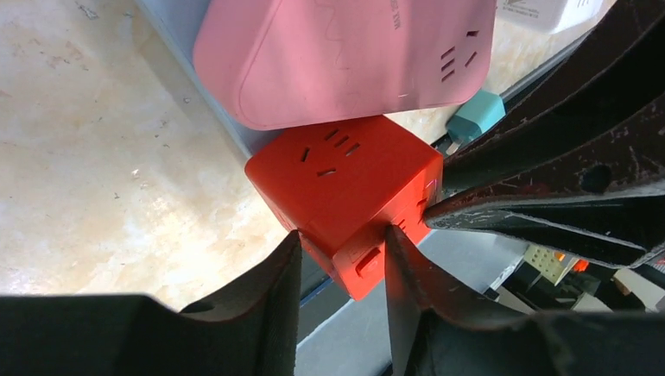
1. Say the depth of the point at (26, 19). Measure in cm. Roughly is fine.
12 cm
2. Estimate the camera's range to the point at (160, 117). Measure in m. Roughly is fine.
0.16 m
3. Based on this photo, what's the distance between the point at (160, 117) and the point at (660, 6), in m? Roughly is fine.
0.17 m
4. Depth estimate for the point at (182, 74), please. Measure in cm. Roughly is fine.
16 cm
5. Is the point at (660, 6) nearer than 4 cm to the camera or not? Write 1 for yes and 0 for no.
0
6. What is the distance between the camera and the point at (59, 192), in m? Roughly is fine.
0.15 m
